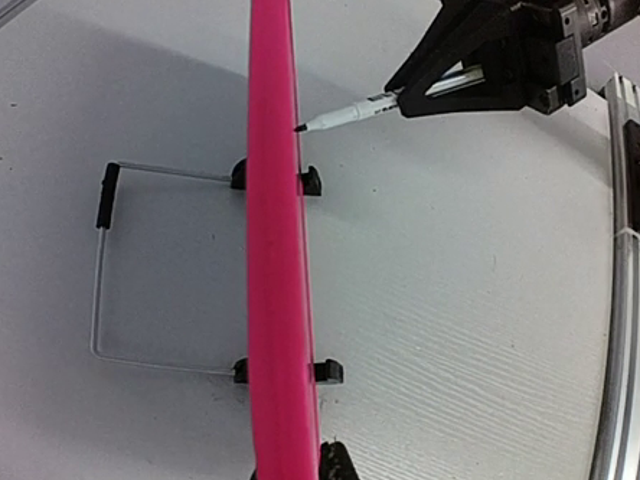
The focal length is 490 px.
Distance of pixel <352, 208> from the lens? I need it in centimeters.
Approximately 41.3 cm.
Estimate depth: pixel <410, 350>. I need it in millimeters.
Depth: 365 mm.
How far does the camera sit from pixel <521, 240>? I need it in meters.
That's 0.446 m.
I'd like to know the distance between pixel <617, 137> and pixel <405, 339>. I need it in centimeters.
Looks like 44.3 cm.
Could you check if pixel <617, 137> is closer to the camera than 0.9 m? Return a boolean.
true
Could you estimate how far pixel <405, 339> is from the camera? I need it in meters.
Close to 0.369 m.
